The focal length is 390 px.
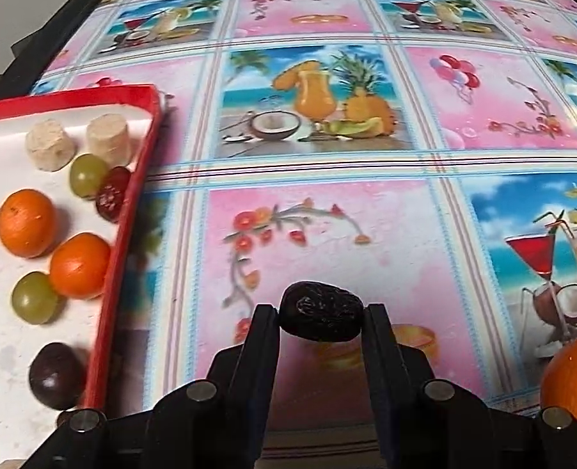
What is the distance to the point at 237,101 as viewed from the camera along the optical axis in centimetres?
26.4

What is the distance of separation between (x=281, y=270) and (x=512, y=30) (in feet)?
1.195

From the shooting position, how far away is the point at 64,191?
0.215 meters

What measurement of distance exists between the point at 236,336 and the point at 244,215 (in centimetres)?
6.7

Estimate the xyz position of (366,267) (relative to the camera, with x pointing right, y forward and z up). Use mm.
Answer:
(38, 187, -16)

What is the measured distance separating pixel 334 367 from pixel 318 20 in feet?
1.011

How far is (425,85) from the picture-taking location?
10.55 inches

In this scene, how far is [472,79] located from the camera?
274 mm

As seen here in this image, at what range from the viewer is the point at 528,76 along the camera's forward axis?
0.280 meters

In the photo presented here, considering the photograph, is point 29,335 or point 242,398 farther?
point 29,335

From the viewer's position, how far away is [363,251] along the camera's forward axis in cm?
19.2

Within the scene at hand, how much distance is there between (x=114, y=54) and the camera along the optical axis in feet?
1.051

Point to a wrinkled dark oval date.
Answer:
(321, 320)

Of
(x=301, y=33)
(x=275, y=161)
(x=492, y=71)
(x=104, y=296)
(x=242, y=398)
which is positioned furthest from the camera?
(x=301, y=33)

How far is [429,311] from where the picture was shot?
0.563 ft

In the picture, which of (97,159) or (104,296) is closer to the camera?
(104,296)

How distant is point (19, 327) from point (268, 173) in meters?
0.164

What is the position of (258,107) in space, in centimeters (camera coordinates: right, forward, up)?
(-2.1, 26.0, 8.6)
